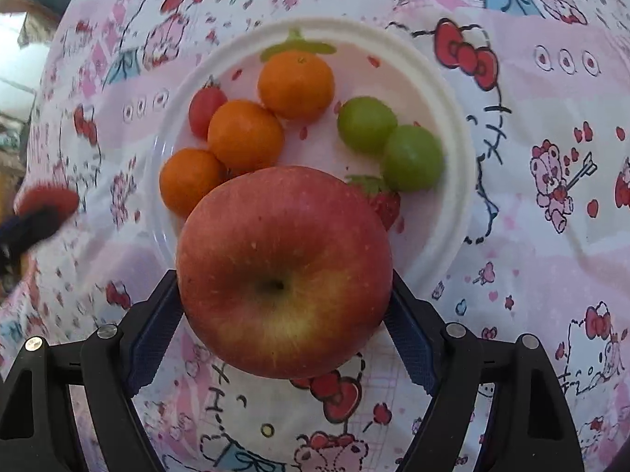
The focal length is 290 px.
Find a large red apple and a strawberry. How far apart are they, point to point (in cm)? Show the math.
Large red apple: pixel (285, 264), depth ≈ 8.6 cm
Strawberry: pixel (383, 199), depth ≈ 12.6 cm
Gap across the image ≈ 5.0 cm
Depth gap = 12.6 − 8.6 = 4.0 cm
Total distance = √(gap across the image² + depth gap²) = √(5.0² + 4.0²) = 6.4 cm
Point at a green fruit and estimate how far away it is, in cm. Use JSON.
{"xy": [365, 122], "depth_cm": 13.6}
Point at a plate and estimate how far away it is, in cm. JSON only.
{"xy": [370, 63], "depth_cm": 15.0}
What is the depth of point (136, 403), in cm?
16.6
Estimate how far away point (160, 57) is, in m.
0.203
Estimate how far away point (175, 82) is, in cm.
19.9
